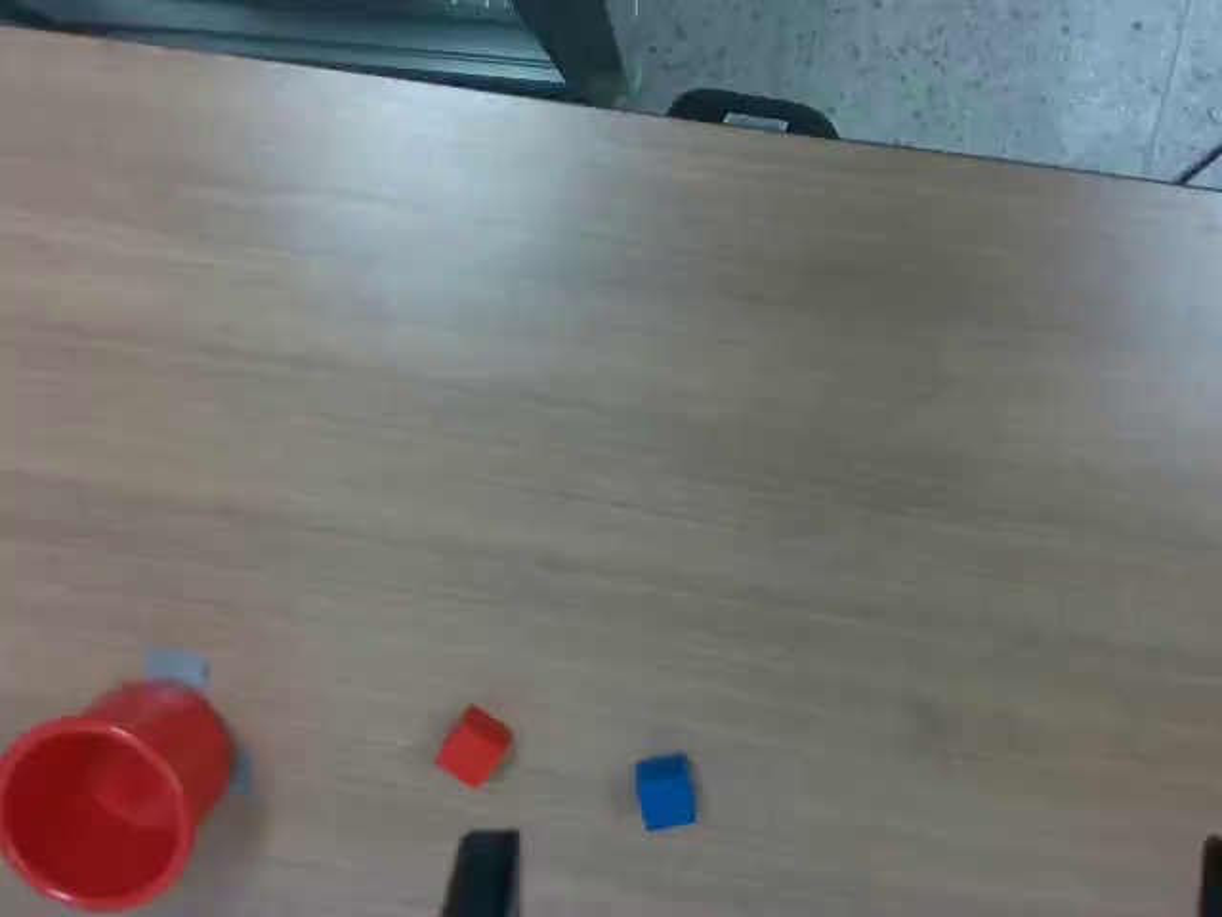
**If the gripper fingers can only open to 5.3 cm, is the blue cube seen at column 663, row 778 too wide to fit between them?
A) Yes
B) No**
B)

**Imagine someone sliding the blue cube seen at column 663, row 778 over to the red cube seen at column 478, row 744. Right or left, in the image?
A) left
B) right**
A)

**Is the red cube seen at column 478, row 744 too wide for the robot's fingers, which open to 3.9 cm?
A) No
B) Yes**
A)

